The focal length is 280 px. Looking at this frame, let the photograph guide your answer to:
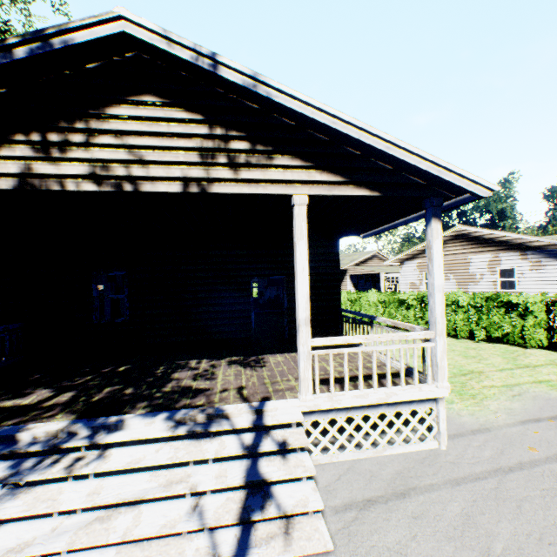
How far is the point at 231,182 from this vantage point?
4.47 m

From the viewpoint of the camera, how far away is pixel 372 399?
4.66m

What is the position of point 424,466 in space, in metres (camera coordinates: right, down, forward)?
(2.37, 3.05, 4.53)

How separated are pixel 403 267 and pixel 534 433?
20.2 m

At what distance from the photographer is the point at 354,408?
4824 millimetres

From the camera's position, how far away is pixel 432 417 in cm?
502

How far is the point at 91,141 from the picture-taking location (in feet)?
13.7

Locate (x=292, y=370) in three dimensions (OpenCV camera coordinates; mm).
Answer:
(334, 2138, 6484)

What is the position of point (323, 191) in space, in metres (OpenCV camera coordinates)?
(0.76, -1.46, 4.70)

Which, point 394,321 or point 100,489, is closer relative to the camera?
point 100,489

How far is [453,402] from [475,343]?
750cm

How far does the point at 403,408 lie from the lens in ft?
16.3

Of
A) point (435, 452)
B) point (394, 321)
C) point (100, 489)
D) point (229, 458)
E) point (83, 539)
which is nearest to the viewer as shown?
point (83, 539)

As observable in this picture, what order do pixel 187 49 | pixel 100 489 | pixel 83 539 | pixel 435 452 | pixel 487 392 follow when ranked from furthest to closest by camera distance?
pixel 487 392
pixel 435 452
pixel 187 49
pixel 100 489
pixel 83 539

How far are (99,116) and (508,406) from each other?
9.95 m

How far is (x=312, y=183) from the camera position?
4.68 meters

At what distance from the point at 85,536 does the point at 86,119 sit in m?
5.34

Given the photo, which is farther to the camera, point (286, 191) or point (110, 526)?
point (286, 191)

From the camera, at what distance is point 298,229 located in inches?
182

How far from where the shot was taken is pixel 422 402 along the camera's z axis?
5020 millimetres

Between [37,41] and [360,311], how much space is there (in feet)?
63.3

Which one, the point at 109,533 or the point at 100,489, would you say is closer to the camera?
the point at 109,533

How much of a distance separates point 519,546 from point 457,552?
0.72 metres
